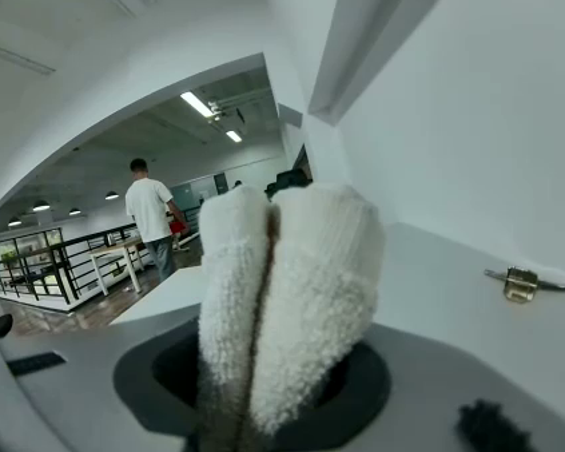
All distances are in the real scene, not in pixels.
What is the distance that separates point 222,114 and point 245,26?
108.01 inches

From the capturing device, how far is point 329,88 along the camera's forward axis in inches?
38.70

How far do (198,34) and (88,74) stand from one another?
1.479 m

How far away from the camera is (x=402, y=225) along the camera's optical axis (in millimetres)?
750

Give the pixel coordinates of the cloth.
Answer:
(287,308)

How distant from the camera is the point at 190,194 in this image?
16.916ft

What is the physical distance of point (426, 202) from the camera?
1.970 feet

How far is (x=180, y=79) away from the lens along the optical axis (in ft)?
4.397

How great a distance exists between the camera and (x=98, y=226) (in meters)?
4.185

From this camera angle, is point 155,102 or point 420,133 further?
point 155,102

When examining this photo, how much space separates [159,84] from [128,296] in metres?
2.786

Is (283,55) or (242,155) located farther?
(242,155)

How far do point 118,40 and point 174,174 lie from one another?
4118mm

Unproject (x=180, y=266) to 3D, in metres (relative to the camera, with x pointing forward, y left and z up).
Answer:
(3.438, 1.860, -0.794)

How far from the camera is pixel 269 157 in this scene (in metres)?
5.073

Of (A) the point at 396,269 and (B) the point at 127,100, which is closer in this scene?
(A) the point at 396,269

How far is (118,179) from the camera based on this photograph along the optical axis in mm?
4080

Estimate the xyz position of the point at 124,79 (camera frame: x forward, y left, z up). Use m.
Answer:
(1.323, 1.555, 1.441)
